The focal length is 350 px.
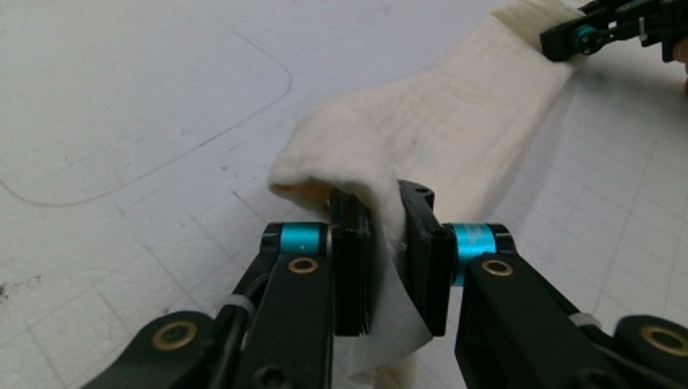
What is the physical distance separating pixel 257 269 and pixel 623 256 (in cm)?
17.6

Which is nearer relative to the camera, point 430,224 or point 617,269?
point 430,224

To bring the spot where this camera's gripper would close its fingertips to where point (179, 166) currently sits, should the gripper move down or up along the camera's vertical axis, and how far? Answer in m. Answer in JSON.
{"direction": "up", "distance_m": 0.020}

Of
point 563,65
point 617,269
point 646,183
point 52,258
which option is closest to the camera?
point 52,258

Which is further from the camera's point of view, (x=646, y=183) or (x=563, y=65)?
(x=563, y=65)

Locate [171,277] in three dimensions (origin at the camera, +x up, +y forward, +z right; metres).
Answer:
(-0.030, 0.127, -0.063)

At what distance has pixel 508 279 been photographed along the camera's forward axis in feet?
0.218

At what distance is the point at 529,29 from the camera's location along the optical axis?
10.29 inches

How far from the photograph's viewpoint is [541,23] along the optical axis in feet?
0.851

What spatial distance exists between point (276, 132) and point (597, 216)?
17.0 cm

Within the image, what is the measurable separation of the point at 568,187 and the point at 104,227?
0.221 m

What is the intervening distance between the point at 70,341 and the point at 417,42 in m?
0.260

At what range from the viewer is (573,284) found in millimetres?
151

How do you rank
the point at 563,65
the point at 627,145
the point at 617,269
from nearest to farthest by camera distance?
the point at 617,269 → the point at 627,145 → the point at 563,65

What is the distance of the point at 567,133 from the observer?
219 mm

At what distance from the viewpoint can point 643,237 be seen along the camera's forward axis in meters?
0.175

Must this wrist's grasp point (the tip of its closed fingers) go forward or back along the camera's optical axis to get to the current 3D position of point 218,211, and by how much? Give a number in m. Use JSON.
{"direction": "forward", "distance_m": 0.034}

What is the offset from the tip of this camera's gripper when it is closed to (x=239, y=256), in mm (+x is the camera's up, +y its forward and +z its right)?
(-17, 23, -50)

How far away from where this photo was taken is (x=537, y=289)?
63 millimetres

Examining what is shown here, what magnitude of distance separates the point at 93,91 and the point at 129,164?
0.057 meters

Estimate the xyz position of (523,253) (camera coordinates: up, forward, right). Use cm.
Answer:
(-2.6, 15.7, 8.0)

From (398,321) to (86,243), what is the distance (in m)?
0.119

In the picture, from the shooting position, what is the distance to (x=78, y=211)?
0.138 metres

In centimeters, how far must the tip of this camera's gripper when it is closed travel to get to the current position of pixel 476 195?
7.2

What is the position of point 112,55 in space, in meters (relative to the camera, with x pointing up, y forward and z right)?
(0.079, 0.198, -0.132)

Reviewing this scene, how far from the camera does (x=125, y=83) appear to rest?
7.33 inches
